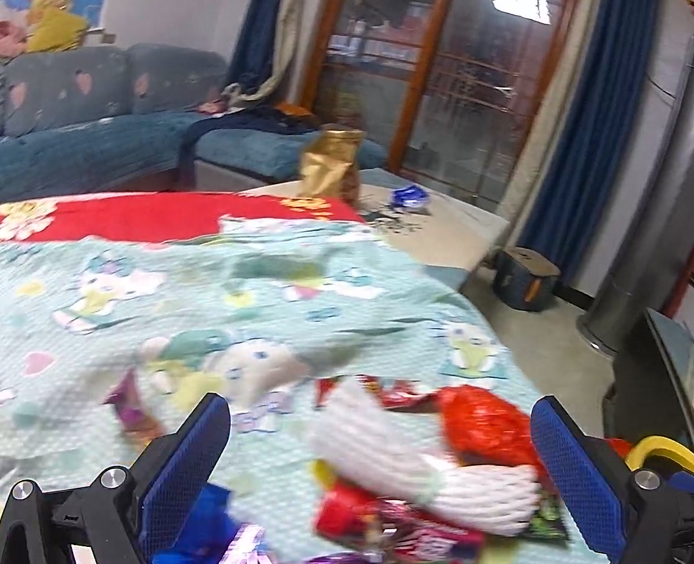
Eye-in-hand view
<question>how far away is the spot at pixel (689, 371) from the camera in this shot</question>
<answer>0.71 metres.</answer>
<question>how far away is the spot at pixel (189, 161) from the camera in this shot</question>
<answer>1.86 metres.</answer>
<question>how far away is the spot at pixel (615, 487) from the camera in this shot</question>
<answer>0.06 metres.</answer>
